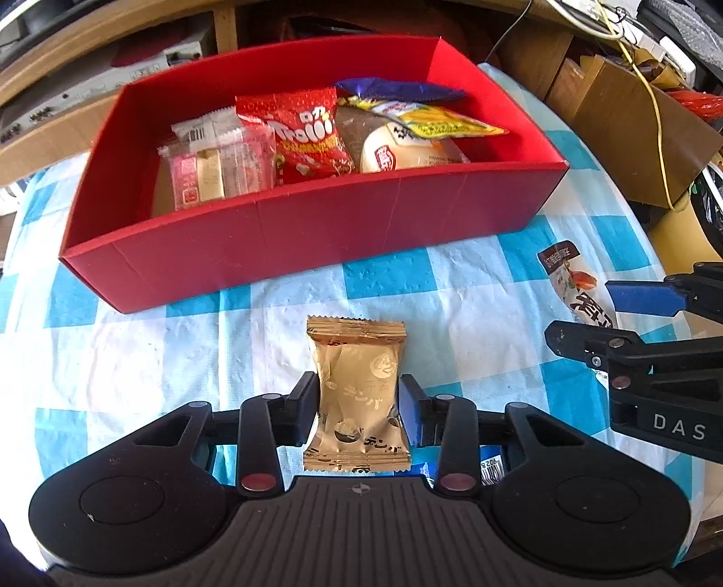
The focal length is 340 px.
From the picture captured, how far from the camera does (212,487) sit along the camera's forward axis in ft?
0.181

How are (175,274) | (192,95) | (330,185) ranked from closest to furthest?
(330,185) < (175,274) < (192,95)

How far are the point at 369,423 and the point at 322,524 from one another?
0.095 meters

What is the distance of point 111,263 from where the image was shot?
0.430 ft

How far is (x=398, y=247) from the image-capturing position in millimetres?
202

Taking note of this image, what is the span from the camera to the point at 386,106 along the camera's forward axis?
210 mm

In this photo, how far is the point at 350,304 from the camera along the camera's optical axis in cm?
19.3

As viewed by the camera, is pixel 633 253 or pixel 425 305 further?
pixel 633 253

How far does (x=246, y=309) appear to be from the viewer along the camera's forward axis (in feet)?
0.607

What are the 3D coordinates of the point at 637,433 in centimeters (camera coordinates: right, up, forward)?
(9.1, -4.2, 7.7)

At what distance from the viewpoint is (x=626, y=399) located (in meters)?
0.080

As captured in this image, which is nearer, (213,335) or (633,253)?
(213,335)

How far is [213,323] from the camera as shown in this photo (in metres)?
0.180

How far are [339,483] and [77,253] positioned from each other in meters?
0.151

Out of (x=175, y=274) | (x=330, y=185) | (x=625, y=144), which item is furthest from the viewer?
(x=625, y=144)

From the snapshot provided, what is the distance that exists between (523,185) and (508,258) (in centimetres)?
5.7

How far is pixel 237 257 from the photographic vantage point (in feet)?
0.537

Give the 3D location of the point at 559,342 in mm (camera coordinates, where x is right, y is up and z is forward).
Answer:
(95, -18, 142)

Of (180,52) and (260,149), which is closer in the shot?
(260,149)

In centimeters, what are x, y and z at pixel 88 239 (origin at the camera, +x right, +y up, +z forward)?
(-14.5, 3.5, 13.4)

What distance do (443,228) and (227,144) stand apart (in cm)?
13.7

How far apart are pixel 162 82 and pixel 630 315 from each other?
0.423m

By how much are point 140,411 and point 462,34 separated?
0.543 meters
